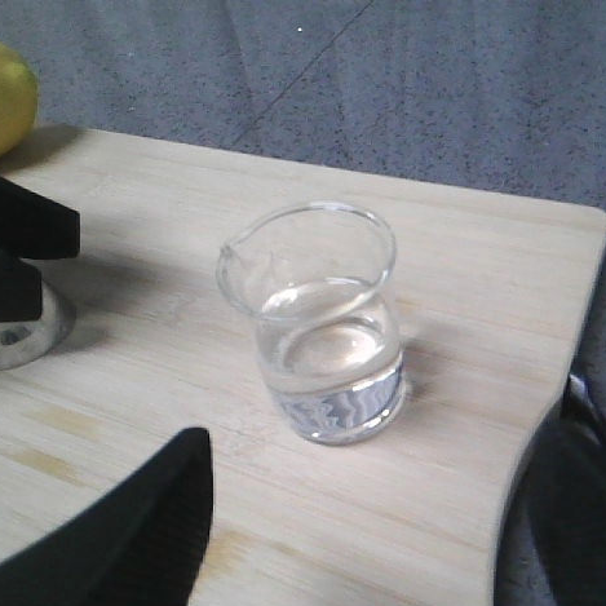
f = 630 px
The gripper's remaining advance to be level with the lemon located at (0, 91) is 239 mm.
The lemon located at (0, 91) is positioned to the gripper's left.
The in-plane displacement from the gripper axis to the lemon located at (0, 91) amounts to 187 mm to the left and 55 mm up.
